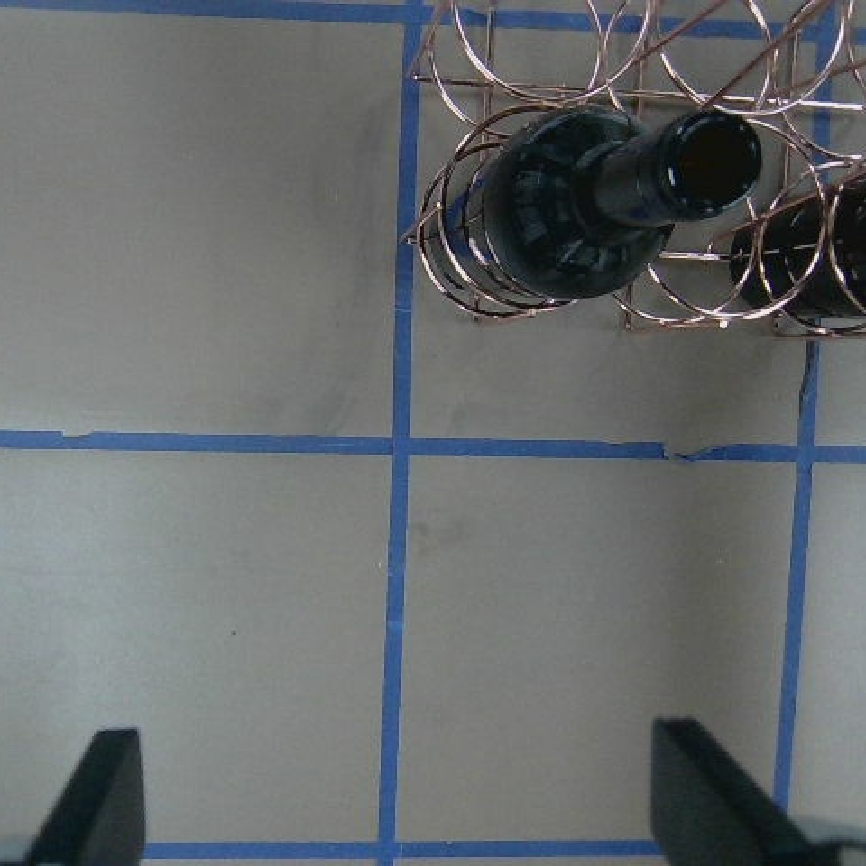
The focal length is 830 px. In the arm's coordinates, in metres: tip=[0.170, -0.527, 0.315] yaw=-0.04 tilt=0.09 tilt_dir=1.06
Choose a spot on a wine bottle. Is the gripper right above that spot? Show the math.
Wine bottle: pixel (574, 206)
Where the gripper would land: (330, 526)
Offset right in the picture: about 0.077 m
Offset up in the picture: about 0.133 m
Picture right, in the arm's axes = (cos(yaw), sin(yaw)) = (cos(-0.04), sin(-0.04)) = (0.999, -0.040)
Picture up, in the arm's axes = (-sin(yaw), cos(yaw)) = (0.040, 0.999)
Move = offset right * picture right + offset up * picture up = 0.077 * (0.999, -0.040) + 0.133 * (0.040, 0.999) = (0.082, 0.130) m
New position = tip + move = (0.170, -0.527) + (0.082, 0.130) = (0.252, -0.397) m
Distance to move = sqrt(0.082^2 + 0.130^2) = 0.154 m
Lined up (within 0.02 m)? 0.154 >= 0.02, so no
